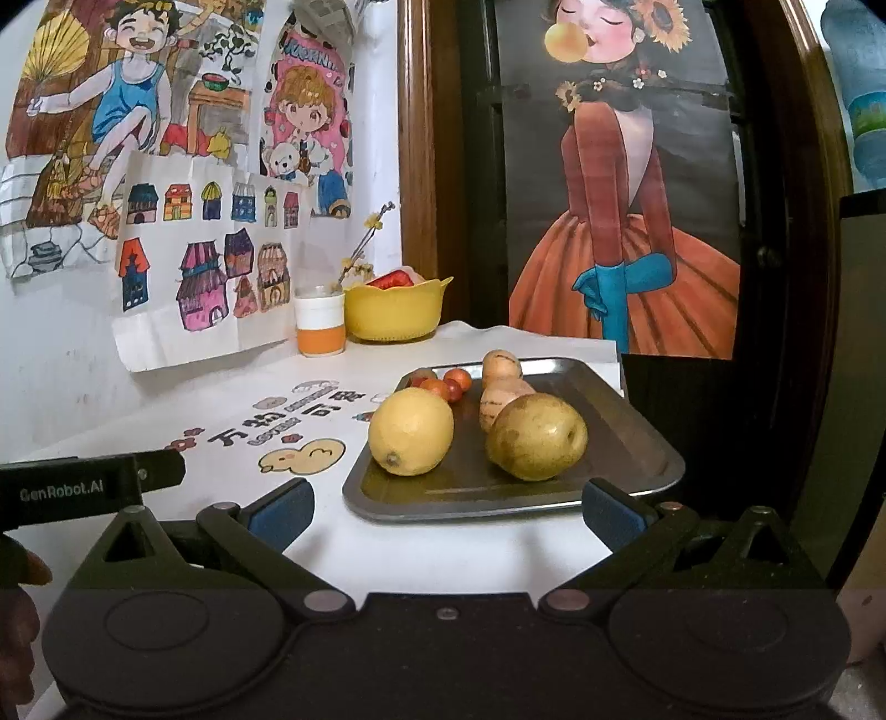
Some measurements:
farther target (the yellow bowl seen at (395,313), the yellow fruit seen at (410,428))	The yellow bowl
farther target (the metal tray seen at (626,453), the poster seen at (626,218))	The poster
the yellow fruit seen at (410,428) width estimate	5.2 cm
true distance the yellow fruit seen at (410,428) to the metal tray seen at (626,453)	14.5 cm
